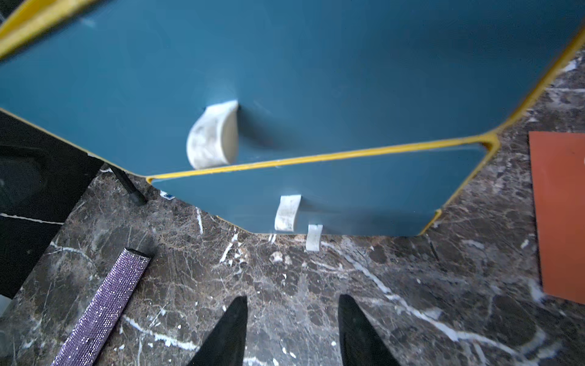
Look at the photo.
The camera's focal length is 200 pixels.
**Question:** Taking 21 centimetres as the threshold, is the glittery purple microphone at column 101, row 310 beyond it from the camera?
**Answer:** Yes.

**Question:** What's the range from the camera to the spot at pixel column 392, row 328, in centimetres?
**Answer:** Around 18.0 centimetres.

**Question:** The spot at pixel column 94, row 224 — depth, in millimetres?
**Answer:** Roughly 390 millimetres.

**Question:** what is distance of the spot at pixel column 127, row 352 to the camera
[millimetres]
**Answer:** 260 millimetres, roughly.

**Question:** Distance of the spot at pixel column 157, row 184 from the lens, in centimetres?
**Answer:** Roughly 13.6 centimetres from the viewpoint.

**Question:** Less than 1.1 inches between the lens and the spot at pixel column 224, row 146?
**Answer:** No.

